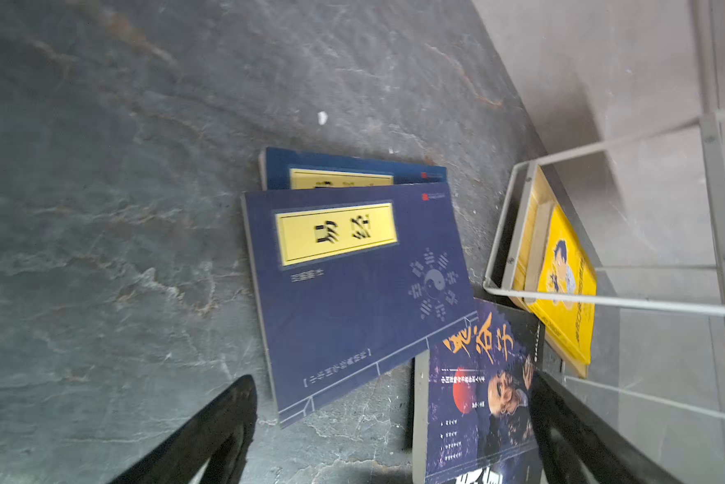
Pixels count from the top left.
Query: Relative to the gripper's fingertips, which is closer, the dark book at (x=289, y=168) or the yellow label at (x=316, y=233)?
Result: the yellow label
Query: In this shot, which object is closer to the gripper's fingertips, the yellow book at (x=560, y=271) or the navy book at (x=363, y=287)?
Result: the navy book
